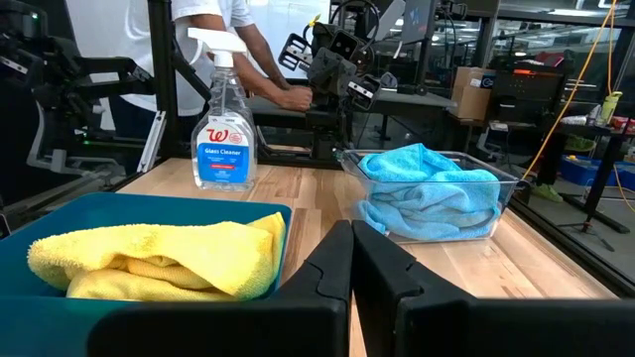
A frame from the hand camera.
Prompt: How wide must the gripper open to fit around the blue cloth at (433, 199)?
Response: around 19.4 centimetres

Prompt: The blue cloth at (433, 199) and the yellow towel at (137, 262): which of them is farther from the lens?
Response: the blue cloth

